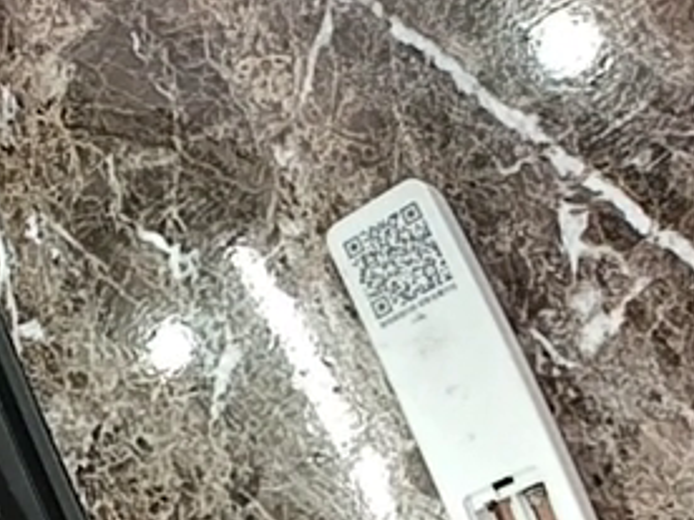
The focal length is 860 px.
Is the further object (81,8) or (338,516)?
(81,8)

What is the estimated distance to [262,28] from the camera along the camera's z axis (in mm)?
299

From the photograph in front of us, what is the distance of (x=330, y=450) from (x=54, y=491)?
0.394 feet

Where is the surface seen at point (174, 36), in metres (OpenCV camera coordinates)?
(-0.063, -0.085, 0.315)

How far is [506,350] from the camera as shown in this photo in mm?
229

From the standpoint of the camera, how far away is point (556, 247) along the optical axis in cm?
24.8

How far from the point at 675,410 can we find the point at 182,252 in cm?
17.2

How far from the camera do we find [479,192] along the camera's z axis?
0.259m

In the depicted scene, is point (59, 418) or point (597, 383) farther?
point (59, 418)

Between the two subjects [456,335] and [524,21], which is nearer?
[456,335]

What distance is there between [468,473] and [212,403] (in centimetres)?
9.9

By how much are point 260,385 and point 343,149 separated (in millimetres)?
82

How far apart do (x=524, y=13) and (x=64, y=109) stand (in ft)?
0.605

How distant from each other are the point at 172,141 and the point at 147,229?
0.110 ft

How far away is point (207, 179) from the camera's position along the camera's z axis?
30.0 cm

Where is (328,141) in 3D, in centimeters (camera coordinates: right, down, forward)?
(-0.6, -3.9, 28.3)

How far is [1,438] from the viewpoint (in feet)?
1.065

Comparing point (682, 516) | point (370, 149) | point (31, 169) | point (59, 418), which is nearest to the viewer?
point (682, 516)

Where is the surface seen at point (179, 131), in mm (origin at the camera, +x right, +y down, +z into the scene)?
(-60, -47, 307)

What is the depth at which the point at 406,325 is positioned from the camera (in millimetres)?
241

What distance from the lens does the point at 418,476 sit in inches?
10.02

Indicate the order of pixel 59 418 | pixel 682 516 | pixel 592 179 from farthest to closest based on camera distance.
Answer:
1. pixel 59 418
2. pixel 592 179
3. pixel 682 516

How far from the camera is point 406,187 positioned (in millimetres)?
248
